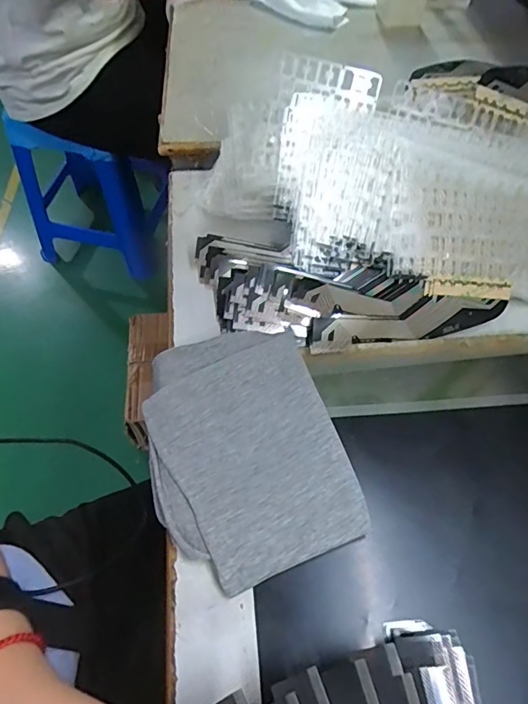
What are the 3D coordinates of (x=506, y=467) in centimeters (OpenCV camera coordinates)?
(15.6, 7.4, 30.1)

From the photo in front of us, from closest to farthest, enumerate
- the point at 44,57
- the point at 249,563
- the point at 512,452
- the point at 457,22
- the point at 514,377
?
1. the point at 249,563
2. the point at 512,452
3. the point at 514,377
4. the point at 457,22
5. the point at 44,57

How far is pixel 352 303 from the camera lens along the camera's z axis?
0.33m

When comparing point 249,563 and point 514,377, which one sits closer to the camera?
point 249,563

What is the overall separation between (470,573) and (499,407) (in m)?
0.12

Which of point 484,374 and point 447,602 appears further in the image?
point 484,374

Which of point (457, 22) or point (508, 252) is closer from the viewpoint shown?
point (508, 252)

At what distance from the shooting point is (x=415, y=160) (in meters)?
0.33

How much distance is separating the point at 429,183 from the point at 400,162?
0.084ft

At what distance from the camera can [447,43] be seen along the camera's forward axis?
2.071 feet

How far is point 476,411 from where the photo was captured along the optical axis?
12.72 inches

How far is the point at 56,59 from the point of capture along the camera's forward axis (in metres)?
0.87

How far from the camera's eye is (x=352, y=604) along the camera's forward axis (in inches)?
10.04

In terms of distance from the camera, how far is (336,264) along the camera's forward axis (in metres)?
0.35

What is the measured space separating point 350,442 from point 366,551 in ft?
0.21

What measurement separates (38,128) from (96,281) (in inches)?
21.33

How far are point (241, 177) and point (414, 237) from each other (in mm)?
135

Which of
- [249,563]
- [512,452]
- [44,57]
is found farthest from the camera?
[44,57]

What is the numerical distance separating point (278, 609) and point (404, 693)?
7.2 centimetres

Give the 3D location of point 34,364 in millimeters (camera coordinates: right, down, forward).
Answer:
(-648, 36, 1321)

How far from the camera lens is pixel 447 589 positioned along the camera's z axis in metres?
0.26

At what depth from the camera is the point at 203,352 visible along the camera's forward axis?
13.02 inches

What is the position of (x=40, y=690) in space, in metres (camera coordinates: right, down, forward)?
(-0.104, 0.157, 0.217)
